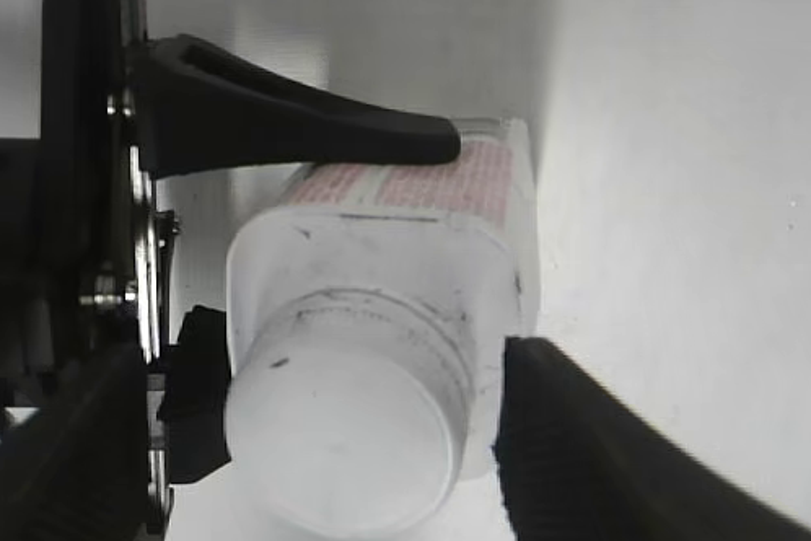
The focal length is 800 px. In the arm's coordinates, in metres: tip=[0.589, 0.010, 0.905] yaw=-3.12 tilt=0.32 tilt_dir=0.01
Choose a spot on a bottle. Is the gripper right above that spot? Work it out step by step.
Bottle: at (381, 289)
Spot straight below the gripper: (327, 393)
Error right in the image ≈ 0.003 m
Error up in the image ≈ 0.008 m
Image right, in the arm's axes = (cos(yaw), sin(yaw)) = (cos(-3.12), sin(-3.12)) = (-1.000, -0.022)
Image up, in the arm's axes = (-sin(yaw), cos(yaw)) = (0.022, -1.000)
Move = error right * image right + error up * image up = 0.003 * (-1.000, -0.022) + 0.008 * (0.022, -1.000) = (-0.003, -0.008) m
New position = tip + move = (0.589, 0.010) + (-0.003, -0.008) = (0.586, 0.002) m
Length of the move = sqrt((-0.003)^2 + (-0.008)^2) = 0.009 m
Lined up (within 0.02 m)? 0.009 < 0.02, so yes
